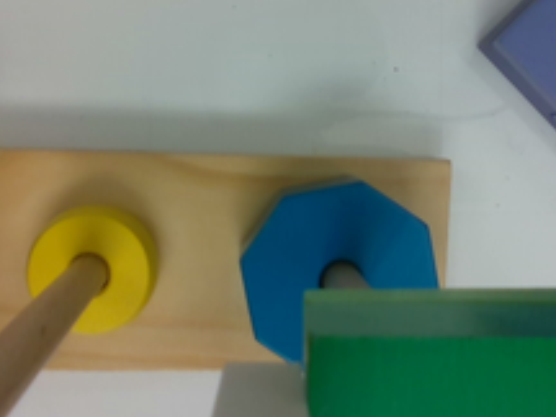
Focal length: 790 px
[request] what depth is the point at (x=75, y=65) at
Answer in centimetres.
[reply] 31.9 centimetres
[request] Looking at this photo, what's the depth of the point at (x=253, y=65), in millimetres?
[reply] 322 millimetres
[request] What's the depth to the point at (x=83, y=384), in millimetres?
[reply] 335 millimetres
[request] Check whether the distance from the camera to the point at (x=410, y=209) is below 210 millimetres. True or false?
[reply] False
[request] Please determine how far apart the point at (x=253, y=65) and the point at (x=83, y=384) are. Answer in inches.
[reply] 5.9 inches
